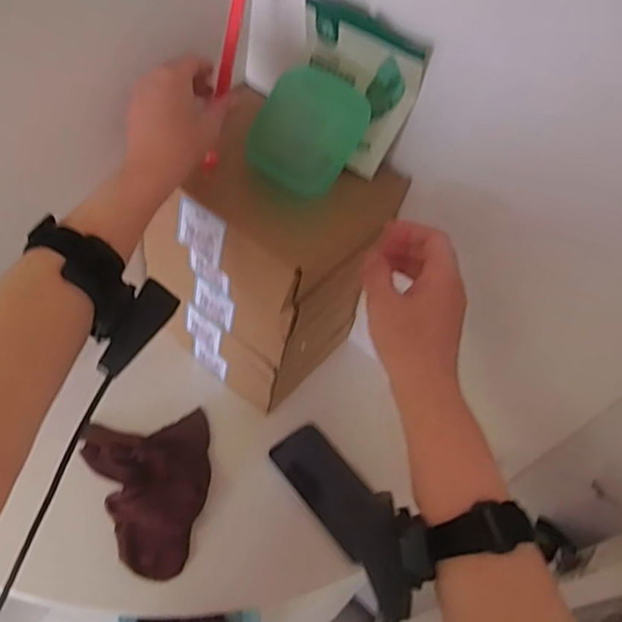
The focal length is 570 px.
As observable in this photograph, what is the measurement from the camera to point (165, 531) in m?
0.544

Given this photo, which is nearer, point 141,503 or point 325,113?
point 325,113

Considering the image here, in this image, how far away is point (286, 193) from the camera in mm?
487

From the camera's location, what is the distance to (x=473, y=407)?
1.752 ft

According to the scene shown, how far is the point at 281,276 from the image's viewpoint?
0.465 m

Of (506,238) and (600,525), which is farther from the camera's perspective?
(600,525)

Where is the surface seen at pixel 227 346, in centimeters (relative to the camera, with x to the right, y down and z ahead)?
(-9.2, 3.8, 61.0)

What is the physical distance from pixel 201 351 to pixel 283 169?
0.864ft

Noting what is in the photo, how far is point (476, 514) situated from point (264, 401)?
32.9cm

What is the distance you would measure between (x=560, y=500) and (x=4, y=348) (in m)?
0.635

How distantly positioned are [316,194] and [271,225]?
0.045m

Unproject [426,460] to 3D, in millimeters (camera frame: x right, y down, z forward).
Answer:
(67, 92, 366)

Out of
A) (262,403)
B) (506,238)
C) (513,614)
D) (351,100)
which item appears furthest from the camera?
(262,403)

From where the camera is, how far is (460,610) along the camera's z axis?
34.2 cm

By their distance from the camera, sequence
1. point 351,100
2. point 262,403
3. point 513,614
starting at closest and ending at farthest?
point 513,614 < point 351,100 < point 262,403

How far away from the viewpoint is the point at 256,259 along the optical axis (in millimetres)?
472

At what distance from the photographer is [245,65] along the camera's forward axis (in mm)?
587

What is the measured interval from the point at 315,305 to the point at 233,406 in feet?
0.660

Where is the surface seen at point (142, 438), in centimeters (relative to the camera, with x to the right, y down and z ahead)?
(-18.6, 14.1, 60.2)

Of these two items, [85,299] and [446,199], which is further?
[446,199]

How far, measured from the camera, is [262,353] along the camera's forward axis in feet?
1.873

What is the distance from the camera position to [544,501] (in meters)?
0.720

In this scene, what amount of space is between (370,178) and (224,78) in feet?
0.504
